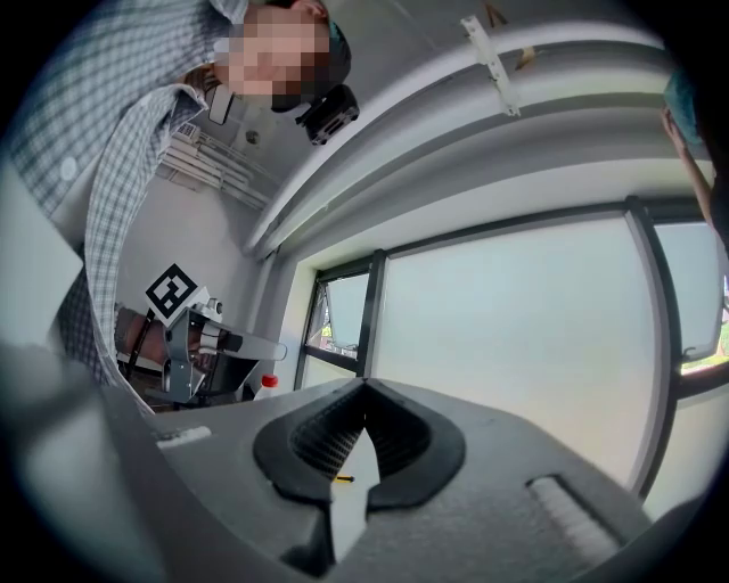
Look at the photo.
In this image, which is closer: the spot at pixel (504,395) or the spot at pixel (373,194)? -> the spot at pixel (504,395)
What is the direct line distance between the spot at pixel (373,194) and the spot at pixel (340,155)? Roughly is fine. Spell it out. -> thirty-two centimetres
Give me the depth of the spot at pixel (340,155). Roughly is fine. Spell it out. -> eighty-nine centimetres
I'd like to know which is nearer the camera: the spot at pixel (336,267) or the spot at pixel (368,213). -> the spot at pixel (368,213)
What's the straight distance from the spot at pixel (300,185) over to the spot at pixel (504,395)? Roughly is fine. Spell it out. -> one hundred sixty-four centimetres
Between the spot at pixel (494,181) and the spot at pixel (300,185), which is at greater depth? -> the spot at pixel (300,185)
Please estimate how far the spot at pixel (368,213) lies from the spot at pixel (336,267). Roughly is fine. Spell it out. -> seventy-five centimetres
